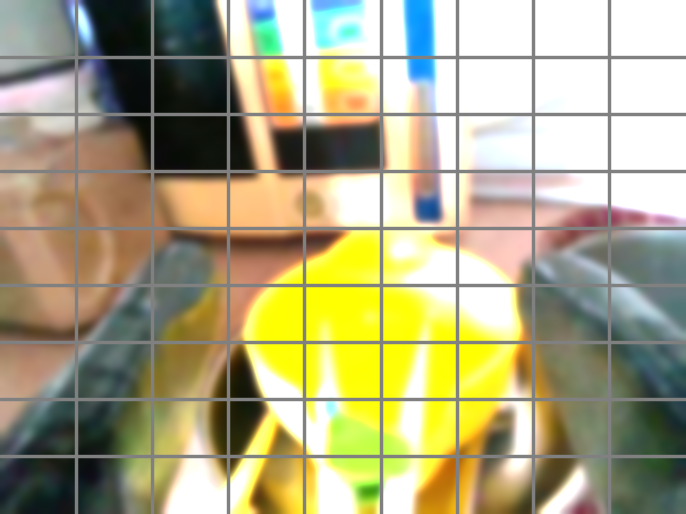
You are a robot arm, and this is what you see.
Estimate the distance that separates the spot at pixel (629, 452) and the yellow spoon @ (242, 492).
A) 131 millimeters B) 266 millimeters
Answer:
A) 131 millimeters
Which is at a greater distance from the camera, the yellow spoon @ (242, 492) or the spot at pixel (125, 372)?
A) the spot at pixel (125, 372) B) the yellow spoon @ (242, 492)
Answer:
B) the yellow spoon @ (242, 492)
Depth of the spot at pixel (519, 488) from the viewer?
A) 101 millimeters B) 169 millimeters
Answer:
B) 169 millimeters
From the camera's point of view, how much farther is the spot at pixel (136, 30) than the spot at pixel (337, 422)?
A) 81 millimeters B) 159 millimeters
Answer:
B) 159 millimeters
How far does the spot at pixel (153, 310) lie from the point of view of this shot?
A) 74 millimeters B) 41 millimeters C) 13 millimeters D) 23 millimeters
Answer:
A) 74 millimeters
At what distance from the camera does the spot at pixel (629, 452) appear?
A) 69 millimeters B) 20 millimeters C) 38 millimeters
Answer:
A) 69 millimeters
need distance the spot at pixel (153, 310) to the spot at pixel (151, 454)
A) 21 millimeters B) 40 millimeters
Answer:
A) 21 millimeters
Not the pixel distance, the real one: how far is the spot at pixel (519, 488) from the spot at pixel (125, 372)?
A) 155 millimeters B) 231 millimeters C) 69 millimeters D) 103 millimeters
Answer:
A) 155 millimeters
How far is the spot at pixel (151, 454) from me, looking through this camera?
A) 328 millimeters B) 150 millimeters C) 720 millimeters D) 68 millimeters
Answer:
D) 68 millimeters
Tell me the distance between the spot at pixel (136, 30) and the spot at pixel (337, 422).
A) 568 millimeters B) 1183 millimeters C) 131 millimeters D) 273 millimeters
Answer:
D) 273 millimeters
